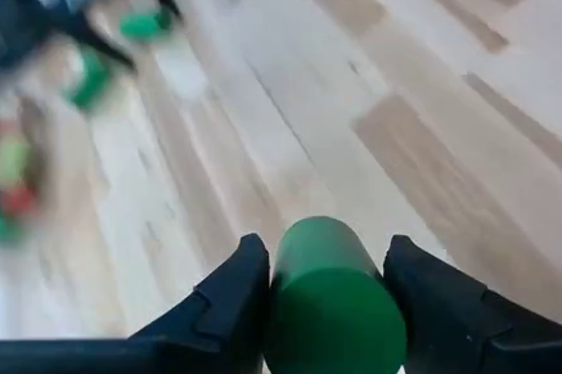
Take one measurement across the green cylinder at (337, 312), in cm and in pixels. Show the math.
True span ≈ 2.6 cm
Endpoints: (272, 305), (402, 319)
Apparent span = √((402 - 272)² + (319 - 305)²) = 131 px
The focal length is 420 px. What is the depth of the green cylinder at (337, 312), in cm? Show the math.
Depth = focal length × true span / apparent span = 420 × 2.6 / 131 = 8.3 cm
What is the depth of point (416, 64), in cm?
34.2
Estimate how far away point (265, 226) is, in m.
0.35
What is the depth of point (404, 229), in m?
0.30
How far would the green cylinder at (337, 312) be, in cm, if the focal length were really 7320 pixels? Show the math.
Depth = focal length × true span / apparent span = 7320 × 2.6 / 131 = 145.3 cm
